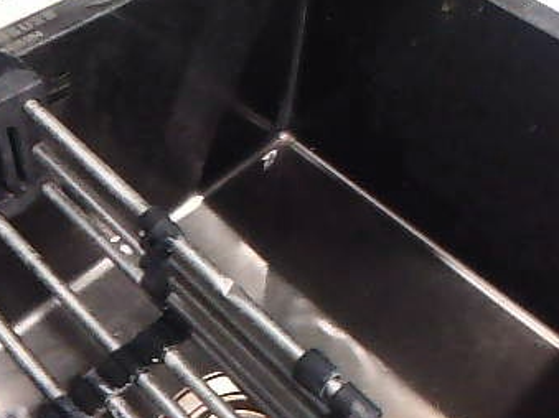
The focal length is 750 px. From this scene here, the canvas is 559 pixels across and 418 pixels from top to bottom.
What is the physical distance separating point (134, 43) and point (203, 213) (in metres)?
0.182

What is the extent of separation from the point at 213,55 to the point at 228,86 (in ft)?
0.128

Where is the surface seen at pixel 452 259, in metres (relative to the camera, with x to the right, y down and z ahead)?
(0.128, 0.037, 0.563)

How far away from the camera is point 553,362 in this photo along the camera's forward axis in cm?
52.5

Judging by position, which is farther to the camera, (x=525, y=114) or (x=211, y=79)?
(x=211, y=79)

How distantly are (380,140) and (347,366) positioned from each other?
0.162 metres

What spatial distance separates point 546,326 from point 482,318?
0.043 m

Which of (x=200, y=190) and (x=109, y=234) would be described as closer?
(x=109, y=234)

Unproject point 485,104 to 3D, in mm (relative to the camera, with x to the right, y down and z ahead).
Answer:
(129, -66, 470)

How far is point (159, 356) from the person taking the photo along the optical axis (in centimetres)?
34.9

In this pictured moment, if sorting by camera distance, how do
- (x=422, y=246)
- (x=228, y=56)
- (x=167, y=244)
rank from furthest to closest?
(x=422, y=246) → (x=228, y=56) → (x=167, y=244)

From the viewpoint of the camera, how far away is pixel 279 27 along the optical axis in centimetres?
51.9

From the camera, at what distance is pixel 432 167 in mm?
529

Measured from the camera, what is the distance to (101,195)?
0.365 meters

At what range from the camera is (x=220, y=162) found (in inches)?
22.50

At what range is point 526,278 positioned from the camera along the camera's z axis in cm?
52.6

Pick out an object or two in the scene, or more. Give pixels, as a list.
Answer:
- slatted rack (147, 305)

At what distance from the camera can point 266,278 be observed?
21.40 inches
